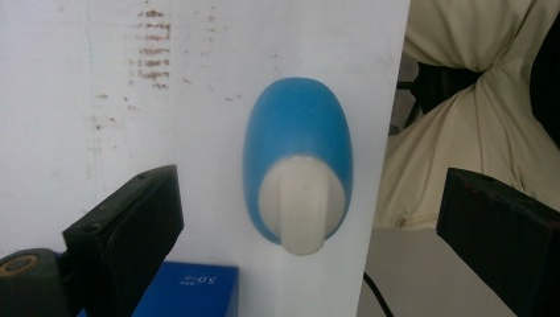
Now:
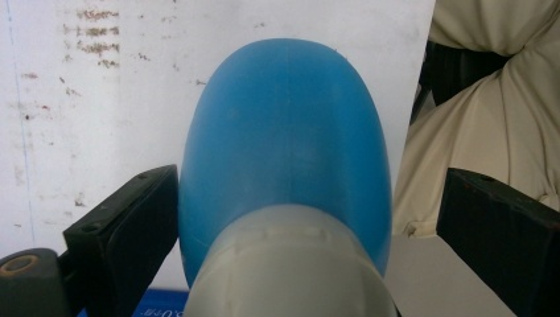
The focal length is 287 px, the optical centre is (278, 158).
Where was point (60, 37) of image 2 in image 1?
[126, 68]
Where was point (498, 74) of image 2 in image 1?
[473, 87]
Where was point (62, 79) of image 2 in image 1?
[126, 98]
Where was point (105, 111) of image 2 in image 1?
[156, 122]
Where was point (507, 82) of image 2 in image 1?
[480, 94]
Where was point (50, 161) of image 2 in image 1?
[113, 161]
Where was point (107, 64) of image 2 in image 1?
[159, 86]
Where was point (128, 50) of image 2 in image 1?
[175, 76]
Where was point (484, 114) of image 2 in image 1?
[460, 121]
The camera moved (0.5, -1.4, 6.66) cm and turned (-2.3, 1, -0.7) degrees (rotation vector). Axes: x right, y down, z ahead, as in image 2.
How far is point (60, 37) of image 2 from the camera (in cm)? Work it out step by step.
Match in image 1: (126, 68)
Lens distortion: small
With the camera's turn undone = (126, 68) rotated by (2.3, -1, 0.7) degrees = (119, 52)
Parallax in x = 119 - 60 = 59 px
Pixels from centre = 119 - 278 = -159 px
Depth = (focal length * move right - pixels from centre * move ahead) / parallax = (287 * 0.5 - (-159) * 6.66) / 59 = (143.5 - (-1058.94)) / 59 = 1202.44 / 59 = 20.4 cm
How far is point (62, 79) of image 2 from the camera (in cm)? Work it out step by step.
Match in image 1: (126, 98)
Lens distortion: small
With the camera's turn undone = (126, 98) rotated by (2.3, -1, 0.7) degrees = (119, 83)
Parallax in x = 119 - 62 = 57 px
Pixels from centre = 119 - 278 = -159 px
Depth = (focal length * move right - pixels from centre * move ahead) / parallax = (287 * 0.5 - (-159) * 6.66) / 57 = (143.5 - (-1058.94)) / 57 = 1202.44 / 57 = 21.1 cm
